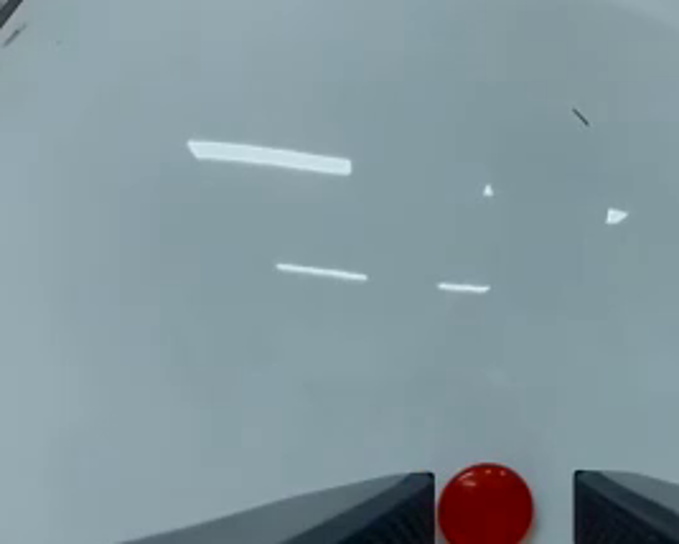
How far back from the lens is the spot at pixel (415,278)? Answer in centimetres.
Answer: 13.9
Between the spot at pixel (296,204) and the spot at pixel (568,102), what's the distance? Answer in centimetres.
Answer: 13.3
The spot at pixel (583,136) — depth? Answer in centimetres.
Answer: 14.6
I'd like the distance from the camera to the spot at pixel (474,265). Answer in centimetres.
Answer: 13.6
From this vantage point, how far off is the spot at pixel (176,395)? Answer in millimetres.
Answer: 143
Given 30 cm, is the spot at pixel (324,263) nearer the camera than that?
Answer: yes
